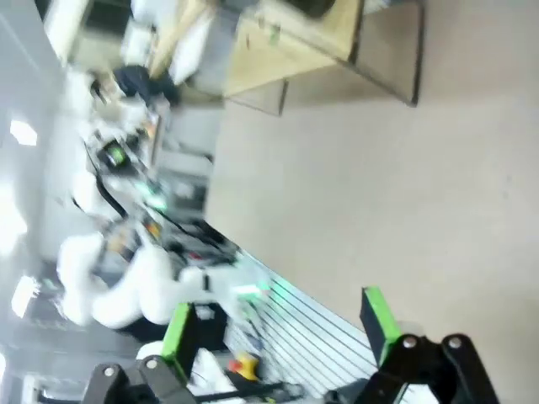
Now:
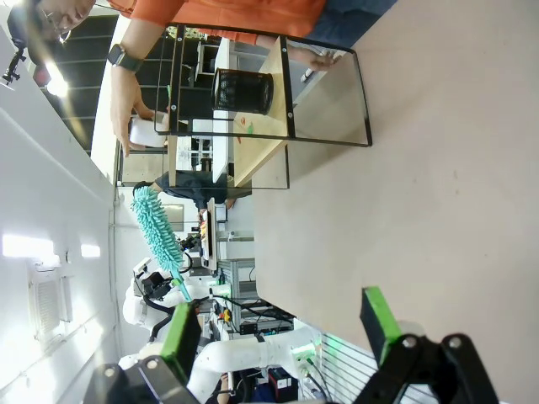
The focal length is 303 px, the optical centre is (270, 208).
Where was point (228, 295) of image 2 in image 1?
[162, 208]
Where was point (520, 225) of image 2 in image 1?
out of view
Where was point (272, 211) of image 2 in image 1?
[247, 134]
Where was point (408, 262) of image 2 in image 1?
[425, 242]
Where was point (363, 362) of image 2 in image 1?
[313, 320]
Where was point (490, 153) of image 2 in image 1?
out of view
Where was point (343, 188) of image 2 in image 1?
[359, 136]
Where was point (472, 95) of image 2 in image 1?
out of view
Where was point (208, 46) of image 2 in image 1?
out of view
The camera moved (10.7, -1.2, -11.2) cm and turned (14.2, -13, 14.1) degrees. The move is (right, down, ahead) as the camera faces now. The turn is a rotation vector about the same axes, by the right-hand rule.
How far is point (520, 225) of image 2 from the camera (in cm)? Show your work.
Match in image 1: out of view, so can't triangulate
Estimated depth ≈ 24.7 cm
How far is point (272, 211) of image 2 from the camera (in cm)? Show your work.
Match in image 1: (247, 134)
Lens distortion: small
With the camera's turn undone = (247, 134) rotated by (-14.2, 13, -14.1) degrees = (308, 209)
Shift in x = 308 − 272 = 36 px
Pixels from centre = 308 − 270 = 38 px
Depth = (focal length × move right − pixels from centre × move ahead) ÷ shift = (303 × 10.7 − 38 × (-11.2)) ÷ 36 = (3242.1 − (-425.6)) ÷ 36 = 3667.7 ÷ 36 = 101.9 cm
